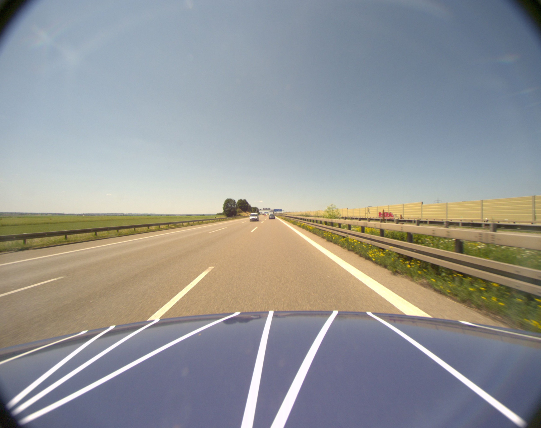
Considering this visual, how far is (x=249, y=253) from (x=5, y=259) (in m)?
10.6

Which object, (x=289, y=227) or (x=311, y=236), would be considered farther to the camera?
(x=289, y=227)

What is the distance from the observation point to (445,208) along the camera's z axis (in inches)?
1209

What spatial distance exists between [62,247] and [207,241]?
26.6 feet

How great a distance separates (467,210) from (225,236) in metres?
34.1

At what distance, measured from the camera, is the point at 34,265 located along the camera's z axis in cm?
711

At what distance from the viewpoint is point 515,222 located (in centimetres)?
1900

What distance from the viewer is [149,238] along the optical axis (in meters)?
14.3

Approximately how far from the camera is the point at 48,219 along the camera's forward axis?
207 feet

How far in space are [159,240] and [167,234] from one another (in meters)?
3.84

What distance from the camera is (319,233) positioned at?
42.8 feet

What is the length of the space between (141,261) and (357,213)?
64455mm

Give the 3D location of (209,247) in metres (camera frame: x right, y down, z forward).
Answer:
(-3.21, 1.65, 9.87)

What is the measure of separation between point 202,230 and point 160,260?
14.0 meters

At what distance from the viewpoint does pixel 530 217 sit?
20606 mm

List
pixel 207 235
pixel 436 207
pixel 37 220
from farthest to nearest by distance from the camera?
1. pixel 37 220
2. pixel 436 207
3. pixel 207 235

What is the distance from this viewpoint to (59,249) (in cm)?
1037

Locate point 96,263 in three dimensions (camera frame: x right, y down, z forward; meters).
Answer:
(-6.59, 1.77, 7.14)

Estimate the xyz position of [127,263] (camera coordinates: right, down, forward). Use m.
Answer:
(-5.32, 1.73, 7.01)

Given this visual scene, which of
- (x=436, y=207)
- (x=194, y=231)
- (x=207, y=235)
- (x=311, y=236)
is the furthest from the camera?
(x=436, y=207)

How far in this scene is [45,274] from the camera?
5.91 meters

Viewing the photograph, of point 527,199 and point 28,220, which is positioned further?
point 28,220
